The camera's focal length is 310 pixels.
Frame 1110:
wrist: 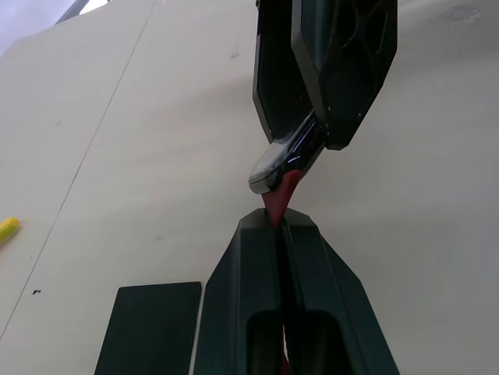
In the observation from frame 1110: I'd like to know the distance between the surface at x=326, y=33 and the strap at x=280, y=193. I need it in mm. 41 mm
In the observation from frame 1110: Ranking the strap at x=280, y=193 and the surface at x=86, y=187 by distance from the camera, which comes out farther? the surface at x=86, y=187
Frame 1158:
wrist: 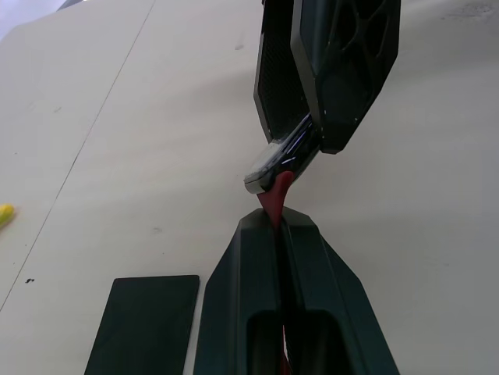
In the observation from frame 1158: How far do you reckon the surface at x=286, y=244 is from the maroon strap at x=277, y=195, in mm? 15 mm
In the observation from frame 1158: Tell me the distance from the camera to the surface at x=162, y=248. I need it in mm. 179 mm
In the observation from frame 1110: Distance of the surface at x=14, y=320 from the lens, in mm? 198 mm
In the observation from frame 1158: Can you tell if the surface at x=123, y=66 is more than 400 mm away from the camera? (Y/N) N
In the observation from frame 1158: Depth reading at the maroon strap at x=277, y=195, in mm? 82 mm
